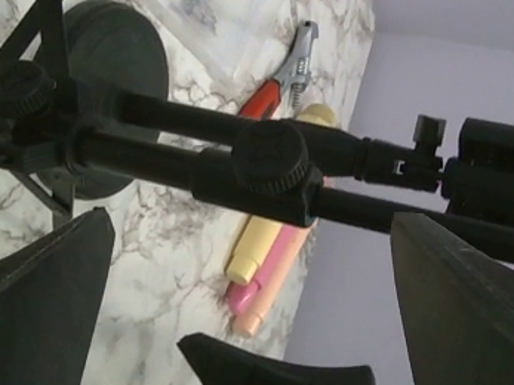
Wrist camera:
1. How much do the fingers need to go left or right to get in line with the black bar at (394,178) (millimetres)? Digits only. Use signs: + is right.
59
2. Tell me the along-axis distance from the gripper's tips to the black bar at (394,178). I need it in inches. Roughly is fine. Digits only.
3
